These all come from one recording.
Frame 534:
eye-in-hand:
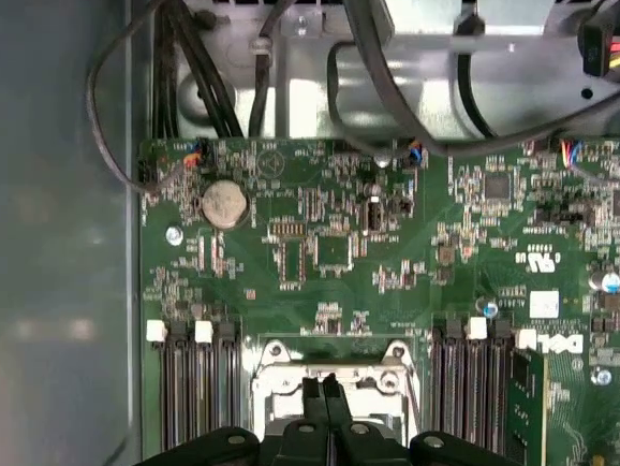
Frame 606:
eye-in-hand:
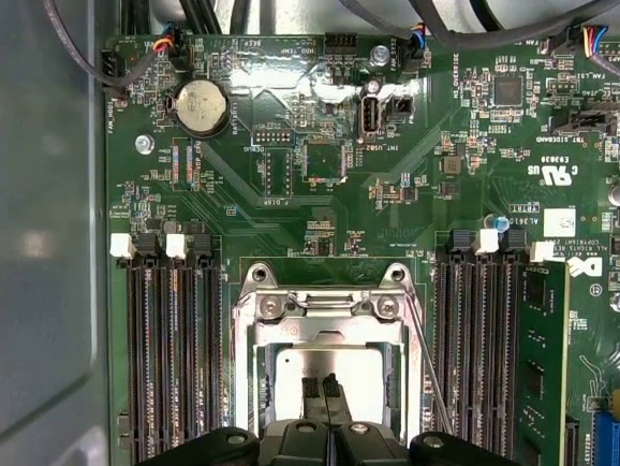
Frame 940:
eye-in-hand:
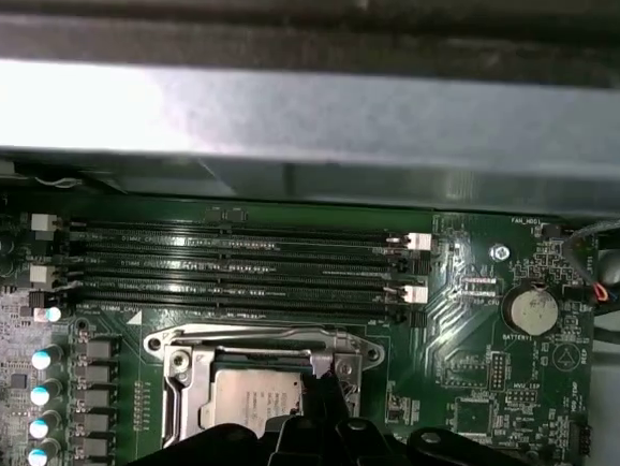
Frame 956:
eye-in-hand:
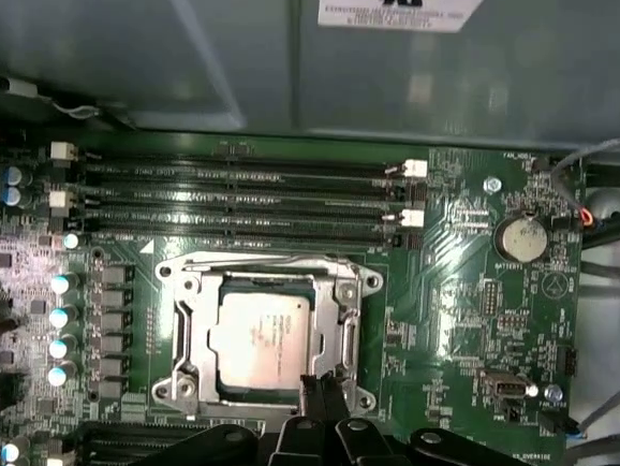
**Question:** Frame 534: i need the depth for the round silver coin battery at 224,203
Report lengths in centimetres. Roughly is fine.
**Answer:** Roughly 19 centimetres.

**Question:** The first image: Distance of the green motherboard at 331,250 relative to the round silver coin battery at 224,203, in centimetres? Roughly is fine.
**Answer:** Close to 5 centimetres.

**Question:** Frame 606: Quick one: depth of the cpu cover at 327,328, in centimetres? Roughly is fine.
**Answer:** 17 centimetres from the camera.

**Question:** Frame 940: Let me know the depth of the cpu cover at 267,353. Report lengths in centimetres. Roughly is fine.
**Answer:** About 18 centimetres from the camera.

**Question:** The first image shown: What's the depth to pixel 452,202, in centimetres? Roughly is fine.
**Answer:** Roughly 19 centimetres from the viewpoint.

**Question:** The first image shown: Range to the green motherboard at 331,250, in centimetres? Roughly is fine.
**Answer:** 19 centimetres from the camera.

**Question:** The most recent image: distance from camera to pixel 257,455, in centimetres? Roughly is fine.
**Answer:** The camera is 10 centimetres from pixel 257,455.

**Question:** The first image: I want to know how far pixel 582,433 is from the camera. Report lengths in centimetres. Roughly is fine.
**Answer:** Pixel 582,433 sits about 19 centimetres away.

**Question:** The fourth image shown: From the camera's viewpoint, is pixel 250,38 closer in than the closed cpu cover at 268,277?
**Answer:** Yes.

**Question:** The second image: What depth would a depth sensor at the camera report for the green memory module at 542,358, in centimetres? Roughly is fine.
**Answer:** The camera is 15 centimetres from the green memory module at 542,358.

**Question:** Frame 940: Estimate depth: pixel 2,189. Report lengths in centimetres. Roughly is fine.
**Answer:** Close to 18 centimetres.

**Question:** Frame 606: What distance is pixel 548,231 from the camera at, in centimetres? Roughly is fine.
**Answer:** Around 17 centimetres.

